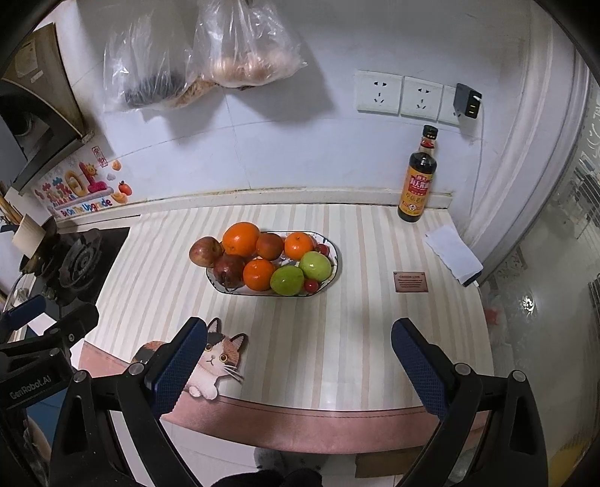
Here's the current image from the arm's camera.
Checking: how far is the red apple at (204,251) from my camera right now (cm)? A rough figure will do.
Roughly 42 cm.

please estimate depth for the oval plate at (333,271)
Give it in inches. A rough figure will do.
Roughly 17 in.

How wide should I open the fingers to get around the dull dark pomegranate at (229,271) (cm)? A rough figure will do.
About 6 cm.

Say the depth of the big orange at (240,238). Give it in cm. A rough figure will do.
It's about 45 cm away.

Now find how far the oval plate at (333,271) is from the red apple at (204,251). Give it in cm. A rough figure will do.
Close to 25 cm.

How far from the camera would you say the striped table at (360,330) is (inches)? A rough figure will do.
It's 15 in away.

